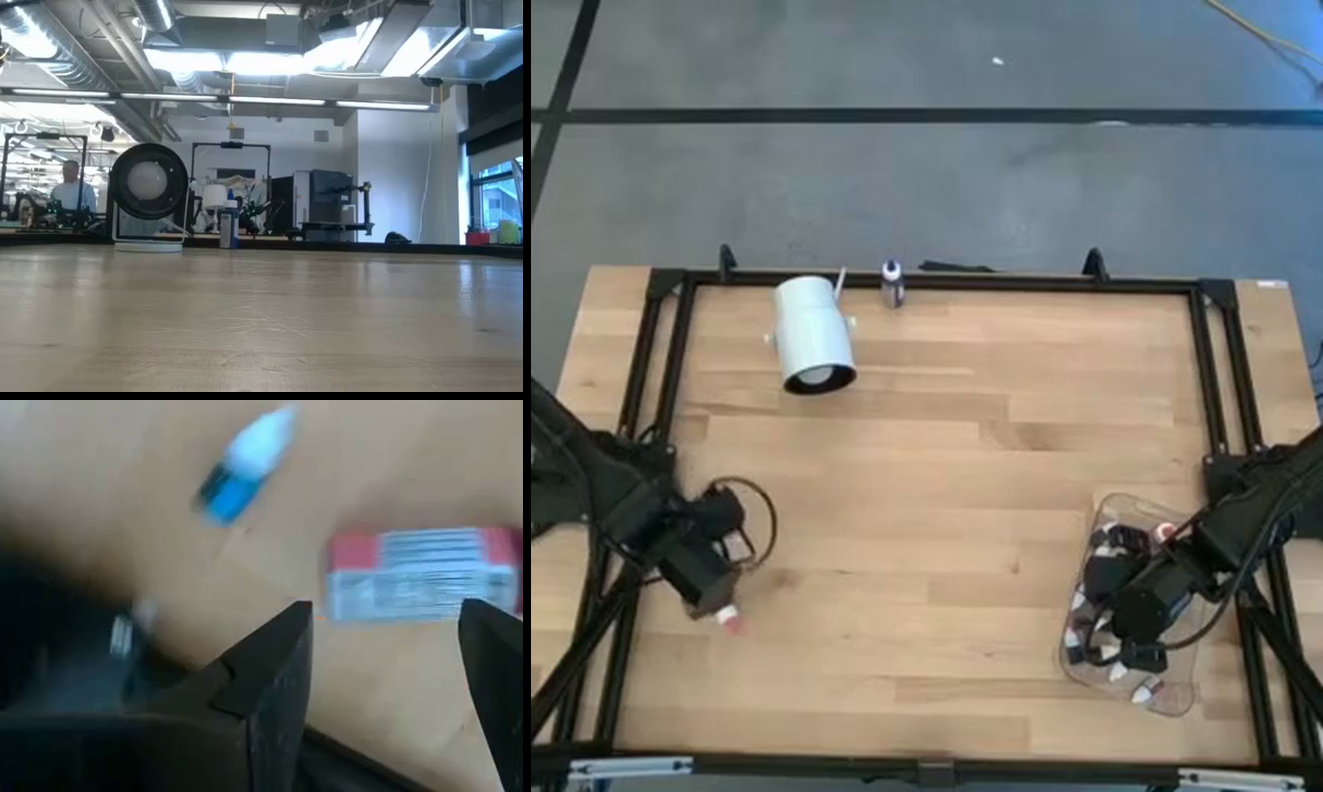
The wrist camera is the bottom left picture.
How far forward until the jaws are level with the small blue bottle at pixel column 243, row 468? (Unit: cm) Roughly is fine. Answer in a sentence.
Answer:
For the fingertips to be even with the small blue bottle at pixel column 243, row 468, the arm must advance 8 cm.
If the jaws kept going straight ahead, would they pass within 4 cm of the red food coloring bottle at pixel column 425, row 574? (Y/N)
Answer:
Y.
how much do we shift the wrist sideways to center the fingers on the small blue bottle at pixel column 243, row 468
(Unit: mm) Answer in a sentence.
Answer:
In the left-right direction, the small blue bottle at pixel column 243, row 468 is displaced from the claw by 44 mm to the left.
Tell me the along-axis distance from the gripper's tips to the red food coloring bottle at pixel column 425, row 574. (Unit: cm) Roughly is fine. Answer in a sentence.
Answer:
For the fingertips to be even with the red food coloring bottle at pixel column 425, row 574, the arm must advance 6 cm.
